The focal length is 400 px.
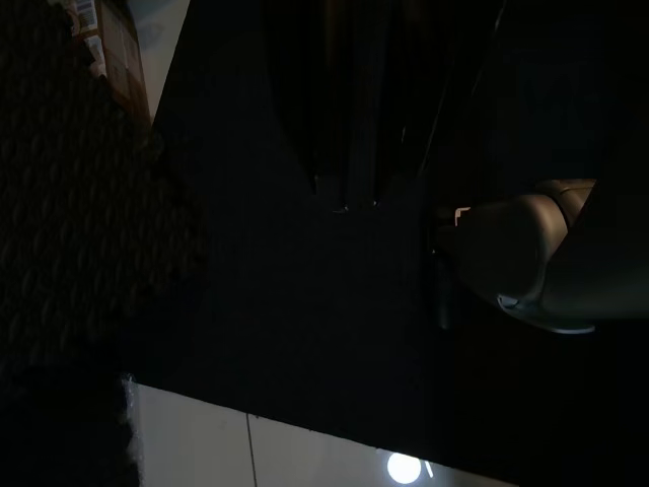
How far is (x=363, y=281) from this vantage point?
0.624m

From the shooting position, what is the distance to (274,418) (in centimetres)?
61.4

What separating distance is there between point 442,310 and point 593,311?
0.389 metres

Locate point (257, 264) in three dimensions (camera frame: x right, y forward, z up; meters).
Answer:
(-0.111, 0.649, -0.020)

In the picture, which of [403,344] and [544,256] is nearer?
[544,256]

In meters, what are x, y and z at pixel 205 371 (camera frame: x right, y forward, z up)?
(-0.192, 0.635, -0.191)

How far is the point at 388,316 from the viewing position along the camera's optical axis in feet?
2.002

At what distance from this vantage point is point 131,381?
0.636 metres

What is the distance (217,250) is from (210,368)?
0.190m

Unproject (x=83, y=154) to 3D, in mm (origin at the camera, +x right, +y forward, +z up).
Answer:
(-301, 492, 121)

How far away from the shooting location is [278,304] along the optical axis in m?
0.636

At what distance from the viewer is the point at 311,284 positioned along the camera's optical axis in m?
0.633

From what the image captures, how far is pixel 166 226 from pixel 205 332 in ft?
0.586

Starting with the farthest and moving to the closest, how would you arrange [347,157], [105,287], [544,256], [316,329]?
[316,329] > [105,287] > [544,256] > [347,157]

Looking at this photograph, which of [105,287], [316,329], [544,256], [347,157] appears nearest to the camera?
[347,157]

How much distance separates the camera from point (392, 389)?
1.945 ft

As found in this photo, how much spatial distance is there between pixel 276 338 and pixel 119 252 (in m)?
0.261

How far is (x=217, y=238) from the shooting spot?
663 millimetres

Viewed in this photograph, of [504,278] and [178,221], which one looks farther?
[178,221]

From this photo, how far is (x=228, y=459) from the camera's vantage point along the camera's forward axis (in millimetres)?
613

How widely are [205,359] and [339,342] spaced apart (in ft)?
0.710

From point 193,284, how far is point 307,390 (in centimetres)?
25.1
